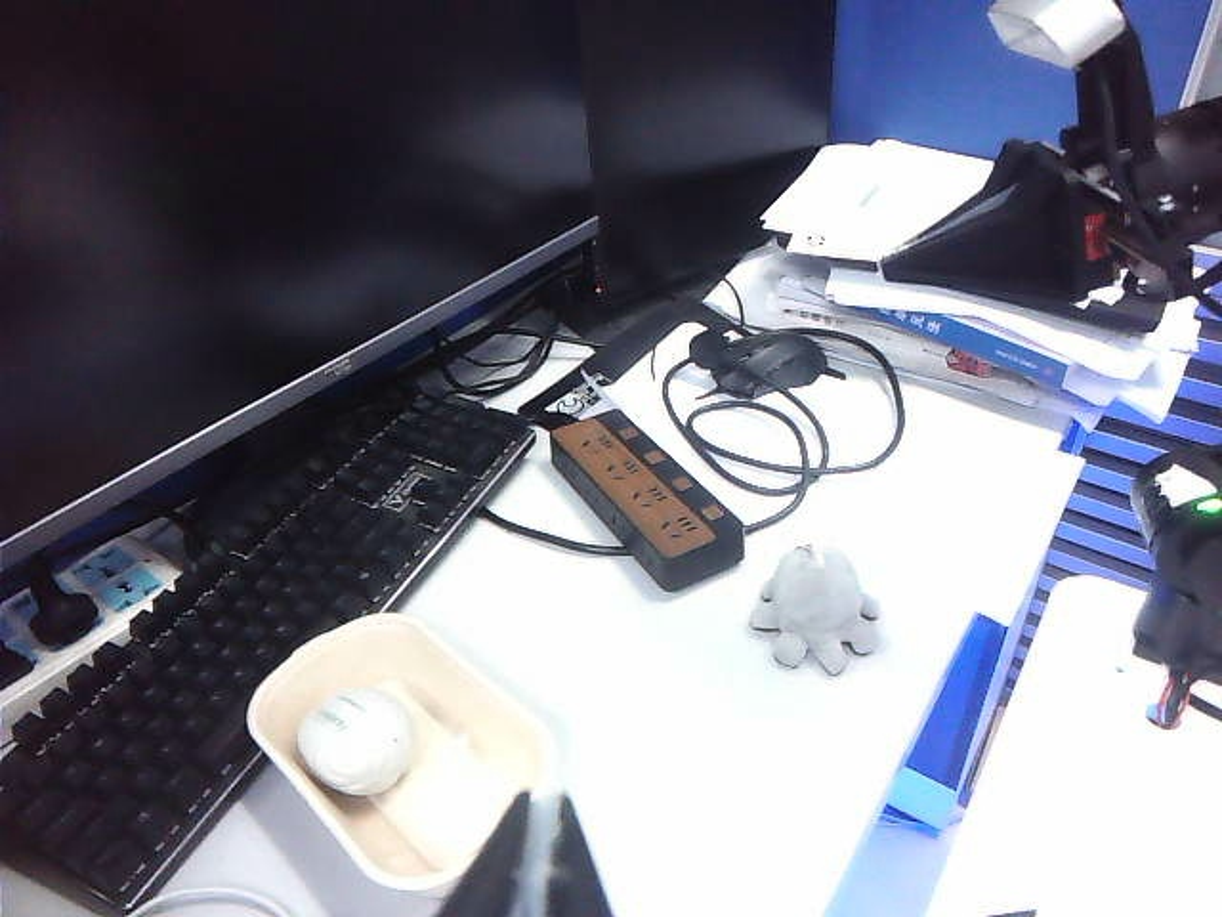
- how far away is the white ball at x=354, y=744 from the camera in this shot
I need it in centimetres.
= 48.3
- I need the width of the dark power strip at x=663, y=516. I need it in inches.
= 2.9
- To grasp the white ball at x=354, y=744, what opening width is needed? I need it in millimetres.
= 63
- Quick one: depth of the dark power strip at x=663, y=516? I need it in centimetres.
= 63.9
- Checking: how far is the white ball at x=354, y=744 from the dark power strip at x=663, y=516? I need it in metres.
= 0.264
